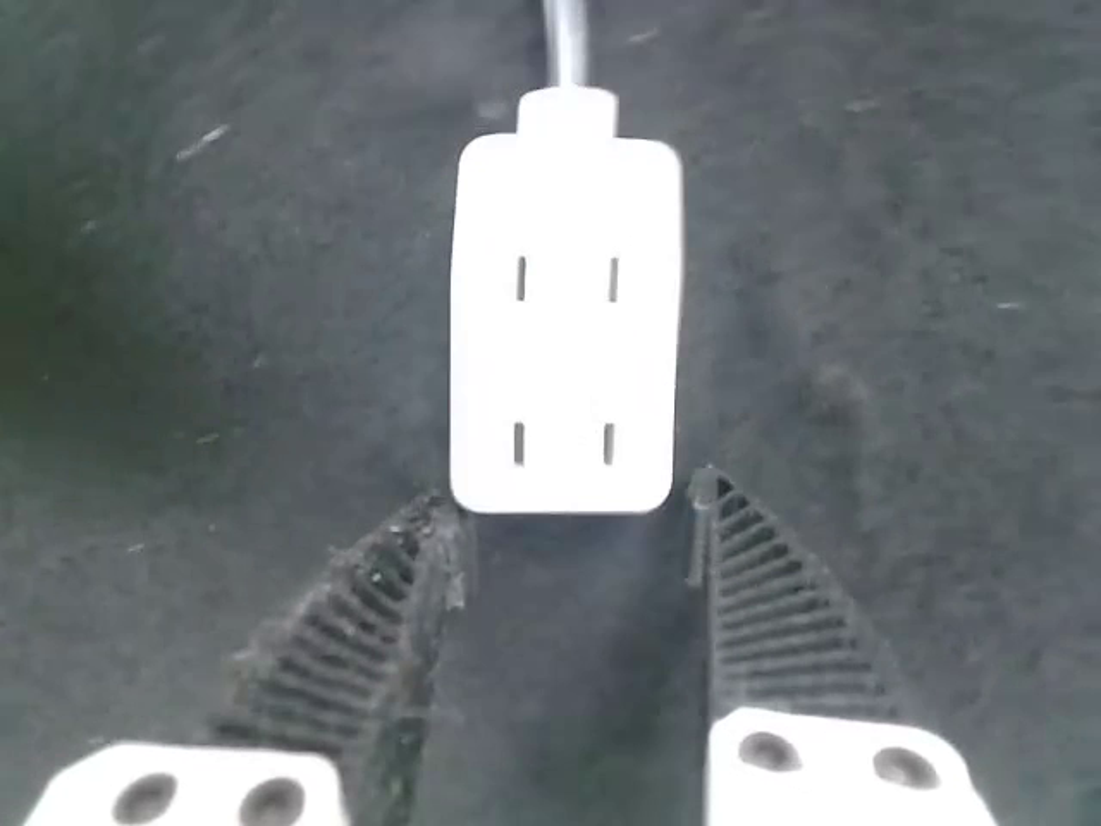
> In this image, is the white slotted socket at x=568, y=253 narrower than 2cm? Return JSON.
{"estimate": false}
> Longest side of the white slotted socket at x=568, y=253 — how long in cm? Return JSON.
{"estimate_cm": 6.0}
